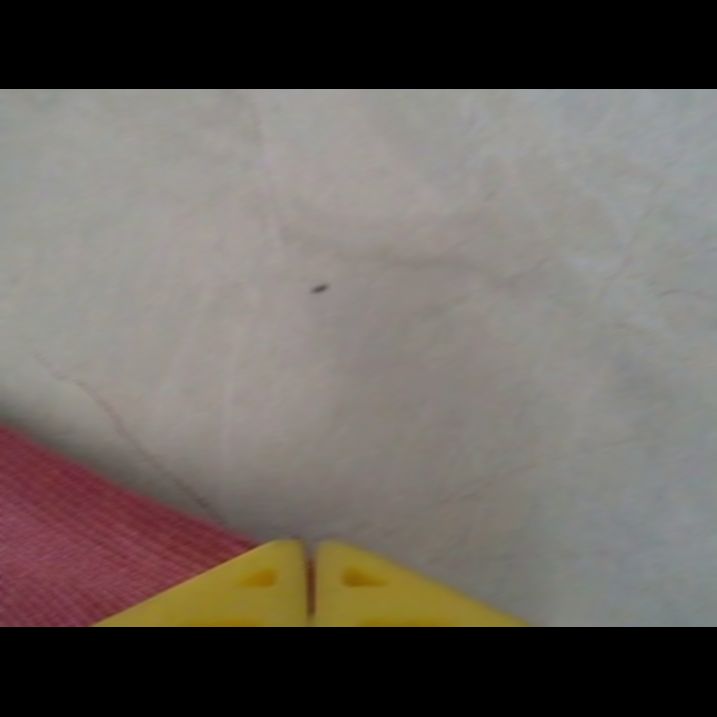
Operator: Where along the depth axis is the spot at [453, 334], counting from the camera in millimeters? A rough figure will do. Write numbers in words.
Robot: One hundred thirteen millimetres
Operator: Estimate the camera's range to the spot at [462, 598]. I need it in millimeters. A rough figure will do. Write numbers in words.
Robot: Seventy-six millimetres
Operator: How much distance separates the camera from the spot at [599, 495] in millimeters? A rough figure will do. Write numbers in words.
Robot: One hundred fourteen millimetres
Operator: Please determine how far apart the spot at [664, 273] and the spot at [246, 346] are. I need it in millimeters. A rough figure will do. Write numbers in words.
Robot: Sixty-nine millimetres
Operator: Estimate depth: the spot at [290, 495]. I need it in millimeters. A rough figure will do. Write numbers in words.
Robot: One hundred sixteen millimetres
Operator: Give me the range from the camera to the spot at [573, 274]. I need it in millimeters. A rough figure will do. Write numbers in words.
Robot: One hundred twelve millimetres
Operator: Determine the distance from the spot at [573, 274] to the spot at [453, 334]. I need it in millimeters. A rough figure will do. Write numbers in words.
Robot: Twenty-two millimetres
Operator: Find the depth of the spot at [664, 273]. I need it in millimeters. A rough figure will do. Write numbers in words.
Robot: One hundred twelve millimetres
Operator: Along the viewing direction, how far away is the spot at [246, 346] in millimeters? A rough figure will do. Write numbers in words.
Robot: One hundred fourteen millimetres
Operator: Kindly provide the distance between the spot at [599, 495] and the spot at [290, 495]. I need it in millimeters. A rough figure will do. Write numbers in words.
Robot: Fifty-one millimetres
